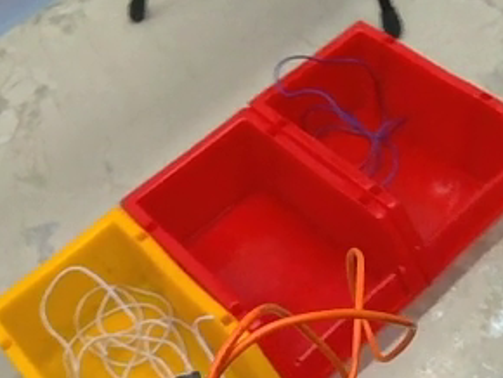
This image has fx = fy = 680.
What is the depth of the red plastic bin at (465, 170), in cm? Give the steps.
True span ≈ 18.0 cm
Edges: (321, 51), (497, 219)
Span in the image = √((497 − 321)² + (219 − 51)²) = 243 px
Depth = focal length × true span ÷ span in the image = 680 × 18.0 ÷ 243 = 50.4 cm
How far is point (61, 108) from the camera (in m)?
0.634
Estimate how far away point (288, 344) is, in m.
0.469
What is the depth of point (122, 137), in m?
0.606
